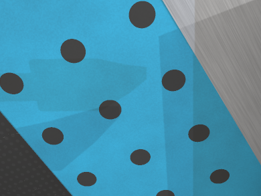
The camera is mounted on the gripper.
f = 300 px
The surface at (x=96, y=163) from the surface at (x=134, y=142), distance? Use cm.
2.7 centimetres
Depth reading at the surface at (x=185, y=149)? Use cm.
17.5 centimetres
Between the surface at (x=185, y=149) and the surface at (x=74, y=70), how far is it? Use cm.
7.8 centimetres
Camera distance of the surface at (x=170, y=96)? Use cm.
15.9 centimetres
Check: the surface at (x=72, y=70) nearer than 28 centimetres to camera?
yes
What's the z-distance of the surface at (x=134, y=142) from the camera? Use cm.
17.2 centimetres
ok so the surface at (x=74, y=70) and the surface at (x=96, y=163), which one is further away from the camera in this shot
the surface at (x=96, y=163)
Estimate depth: the surface at (x=29, y=108). Use cm.
16.0 centimetres
